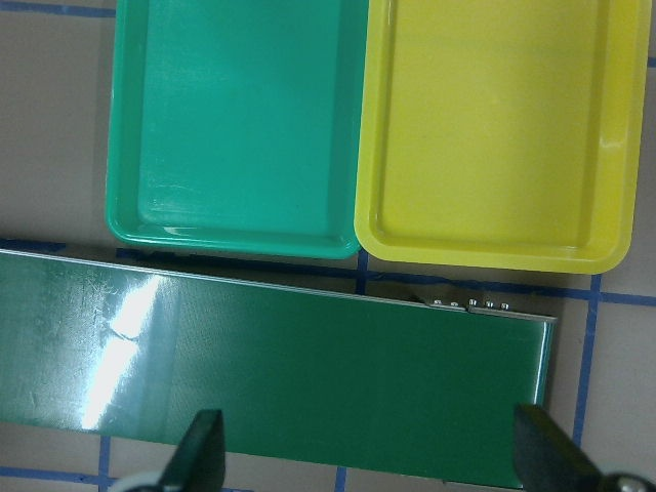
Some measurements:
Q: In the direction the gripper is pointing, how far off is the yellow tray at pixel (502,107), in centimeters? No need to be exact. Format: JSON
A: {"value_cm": 33}
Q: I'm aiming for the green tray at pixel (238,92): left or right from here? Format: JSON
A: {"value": "left"}
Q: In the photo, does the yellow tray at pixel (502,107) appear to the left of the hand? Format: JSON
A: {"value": false}
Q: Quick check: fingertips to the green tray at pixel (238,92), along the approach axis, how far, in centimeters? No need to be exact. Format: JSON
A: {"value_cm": 33}
